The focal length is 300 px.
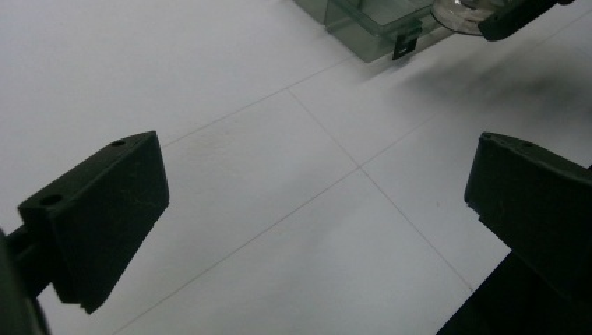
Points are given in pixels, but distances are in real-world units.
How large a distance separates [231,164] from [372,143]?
0.109 m

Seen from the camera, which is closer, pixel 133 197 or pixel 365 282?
pixel 133 197

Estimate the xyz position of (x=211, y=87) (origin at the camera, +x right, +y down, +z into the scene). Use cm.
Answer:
(-6.9, -6.6, 24.8)

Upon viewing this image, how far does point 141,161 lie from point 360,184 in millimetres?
166

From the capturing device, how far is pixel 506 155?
76 mm

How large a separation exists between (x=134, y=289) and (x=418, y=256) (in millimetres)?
172

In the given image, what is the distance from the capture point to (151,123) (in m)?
0.224

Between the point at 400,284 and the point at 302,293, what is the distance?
2.41 inches

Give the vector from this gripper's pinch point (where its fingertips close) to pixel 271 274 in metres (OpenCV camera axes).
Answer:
(-0.019, 0.068, 0.073)

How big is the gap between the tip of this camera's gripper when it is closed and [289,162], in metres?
0.113

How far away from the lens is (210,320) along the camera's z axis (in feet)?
0.541

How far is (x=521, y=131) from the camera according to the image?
26.0cm

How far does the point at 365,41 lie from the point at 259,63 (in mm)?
95

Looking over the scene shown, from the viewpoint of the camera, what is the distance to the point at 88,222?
0.197ft

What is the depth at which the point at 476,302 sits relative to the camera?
0.606 ft

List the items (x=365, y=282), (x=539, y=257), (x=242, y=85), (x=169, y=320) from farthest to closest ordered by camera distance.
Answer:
(x=242, y=85) → (x=365, y=282) → (x=169, y=320) → (x=539, y=257)

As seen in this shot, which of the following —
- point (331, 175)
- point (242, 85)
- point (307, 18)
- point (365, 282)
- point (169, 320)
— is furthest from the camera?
point (307, 18)

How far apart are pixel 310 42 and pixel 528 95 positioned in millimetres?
213

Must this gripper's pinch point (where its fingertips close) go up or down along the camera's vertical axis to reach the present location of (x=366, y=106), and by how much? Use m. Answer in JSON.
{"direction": "up", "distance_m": 0.047}

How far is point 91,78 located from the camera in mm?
239

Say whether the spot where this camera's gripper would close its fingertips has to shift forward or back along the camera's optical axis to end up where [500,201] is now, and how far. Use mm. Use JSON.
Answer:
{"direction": "back", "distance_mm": 29}

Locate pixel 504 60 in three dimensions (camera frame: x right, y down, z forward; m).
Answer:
(0.212, -0.109, 0.306)

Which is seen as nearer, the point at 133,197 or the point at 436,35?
the point at 133,197

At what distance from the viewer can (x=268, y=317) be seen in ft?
0.554

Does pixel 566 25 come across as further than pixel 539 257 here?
Yes

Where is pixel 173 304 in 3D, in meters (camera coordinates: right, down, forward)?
(-0.068, 0.076, 0.166)

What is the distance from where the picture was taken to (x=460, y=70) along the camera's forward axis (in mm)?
291
